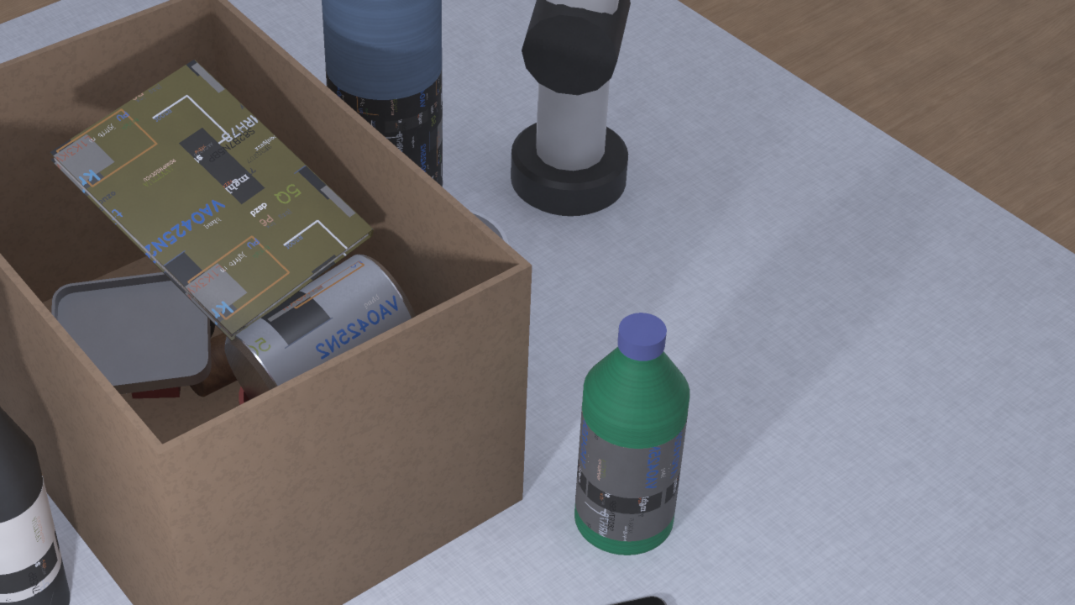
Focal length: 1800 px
Which of point <253, 520> or point <174, 297> is the shorter distance from the camera?
=> Point <253, 520>
Looking at this photo, what's the depth of the book at <212, 197>?
=> 1194 mm
Could you estimate how far the bottle at <631, 442> is from the camera?
=> 1145 mm
Depth-wise, how much farther is point <733, 94> than the can at <317, 324>?
=> 455 mm
Which is more close to camera, the tray at <137, 331> or point <364, 448>?
=> Point <364, 448>
